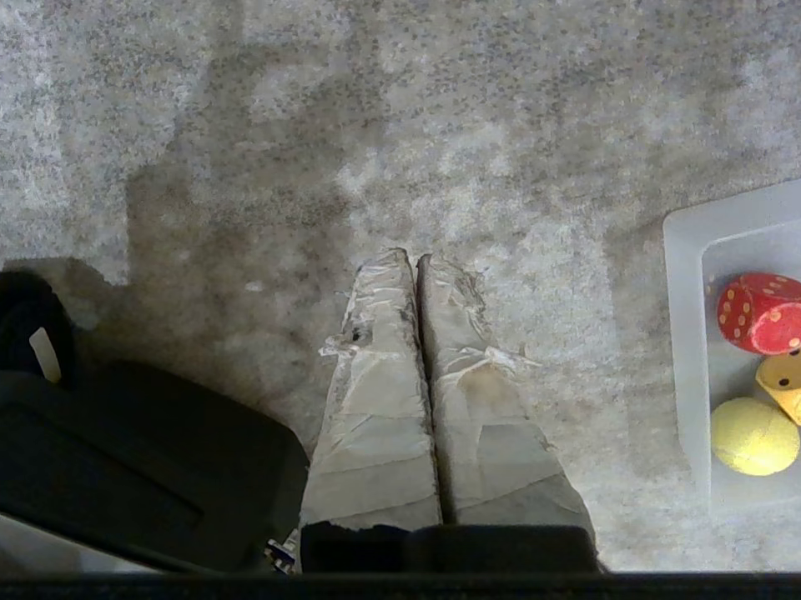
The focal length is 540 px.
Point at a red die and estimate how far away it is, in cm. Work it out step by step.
Location: (767, 312)
Opposite edges: (758, 354), (777, 274)
Size in pixels = sqrt((777 - 758)**2 + (354 - 274)**2) = 82 px
Physical size ~ 6.3 cm
Depth = focal length * physical size / size in pixels = 540 * 6.3 / 82 = 41.5 cm
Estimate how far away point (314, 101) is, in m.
0.383
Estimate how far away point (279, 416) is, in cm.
52.4
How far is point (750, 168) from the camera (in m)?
0.392
